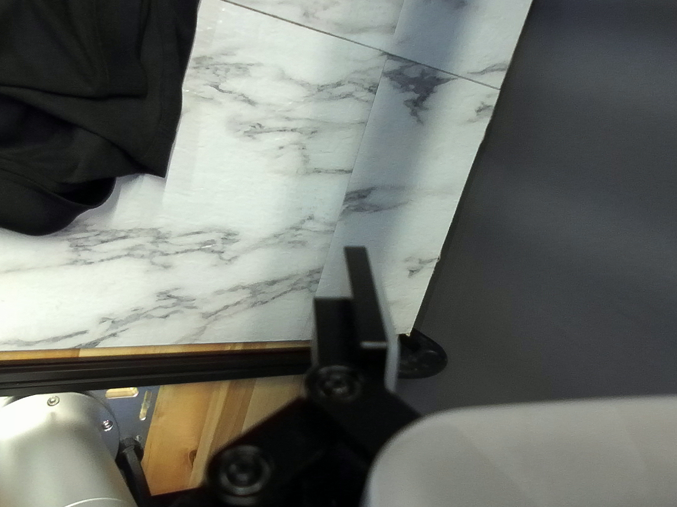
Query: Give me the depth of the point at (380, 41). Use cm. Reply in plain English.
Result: The depth of the point at (380, 41) is 53.5 cm.
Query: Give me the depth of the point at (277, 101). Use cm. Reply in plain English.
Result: The depth of the point at (277, 101) is 49.6 cm.
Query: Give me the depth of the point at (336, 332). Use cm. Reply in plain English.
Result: The depth of the point at (336, 332) is 12.2 cm.
